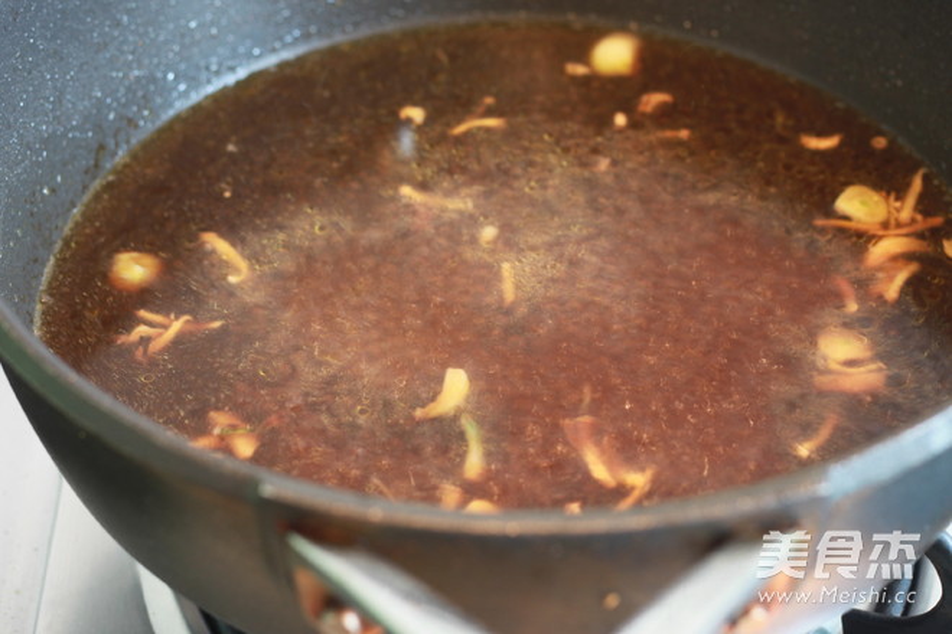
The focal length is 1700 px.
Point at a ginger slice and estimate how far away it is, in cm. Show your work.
Pixel: (434, 199)
Edge pixels: (397, 190), (472, 208)
Apparent size = √((472 − 397)² + (208 − 190)²) = 77 px
Physical size ≈ 2.2 cm
Depth = focal length × physical size / apparent size = 1700 × 2.2 / 77 = 48.6 cm
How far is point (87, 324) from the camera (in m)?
0.452
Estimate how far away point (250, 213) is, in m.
0.484
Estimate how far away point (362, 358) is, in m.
0.435
